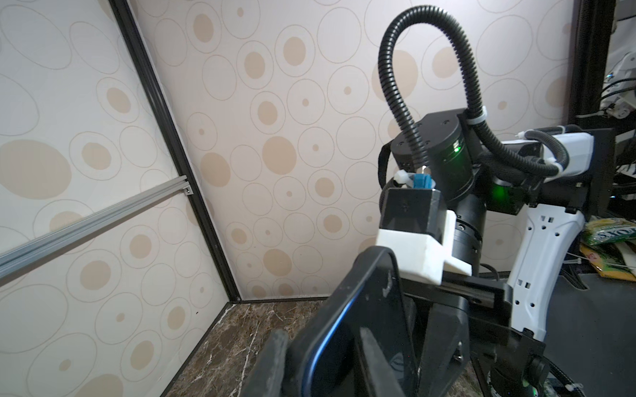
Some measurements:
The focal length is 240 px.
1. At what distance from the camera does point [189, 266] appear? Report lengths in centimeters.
76.8 centimeters
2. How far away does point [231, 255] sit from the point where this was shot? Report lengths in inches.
34.6 inches
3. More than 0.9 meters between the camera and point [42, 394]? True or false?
false
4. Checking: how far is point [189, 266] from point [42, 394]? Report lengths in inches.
14.5 inches
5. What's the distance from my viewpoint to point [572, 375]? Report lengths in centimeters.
42.3 centimeters
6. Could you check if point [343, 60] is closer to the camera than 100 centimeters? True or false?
true
